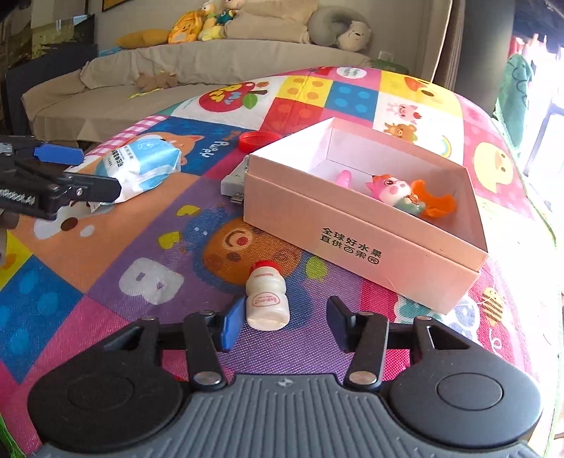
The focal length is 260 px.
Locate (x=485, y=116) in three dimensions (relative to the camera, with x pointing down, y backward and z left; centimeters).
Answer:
(-29.7, -44.9, -48.6)

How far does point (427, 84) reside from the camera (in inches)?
19.92

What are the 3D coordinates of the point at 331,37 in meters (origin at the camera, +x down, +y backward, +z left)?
(-0.966, -0.979, -0.222)

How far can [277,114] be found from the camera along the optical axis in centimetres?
45.9

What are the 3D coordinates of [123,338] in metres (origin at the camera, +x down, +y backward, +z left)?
(0.032, -0.068, 0.052)

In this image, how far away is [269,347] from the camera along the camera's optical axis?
0.508 feet

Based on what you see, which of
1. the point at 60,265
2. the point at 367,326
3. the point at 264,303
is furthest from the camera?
the point at 60,265

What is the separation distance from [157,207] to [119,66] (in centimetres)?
194.2

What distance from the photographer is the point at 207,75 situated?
47.12 inches

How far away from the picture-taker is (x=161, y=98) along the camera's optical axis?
956mm

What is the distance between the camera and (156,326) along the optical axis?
0.080 meters

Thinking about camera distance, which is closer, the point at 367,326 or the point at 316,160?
the point at 367,326

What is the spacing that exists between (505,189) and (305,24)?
1187 millimetres

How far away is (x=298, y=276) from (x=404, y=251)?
0.271 feet

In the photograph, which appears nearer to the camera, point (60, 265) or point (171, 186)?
point (60, 265)

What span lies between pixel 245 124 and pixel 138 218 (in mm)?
304

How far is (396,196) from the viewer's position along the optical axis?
0.858ft

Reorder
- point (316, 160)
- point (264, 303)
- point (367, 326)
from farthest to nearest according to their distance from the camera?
point (316, 160), point (264, 303), point (367, 326)

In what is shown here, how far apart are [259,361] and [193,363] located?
96mm

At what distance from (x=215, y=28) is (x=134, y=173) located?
143.0cm

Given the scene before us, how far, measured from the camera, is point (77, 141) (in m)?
0.908

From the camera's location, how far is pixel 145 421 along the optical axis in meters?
0.038

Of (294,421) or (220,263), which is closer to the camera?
(294,421)
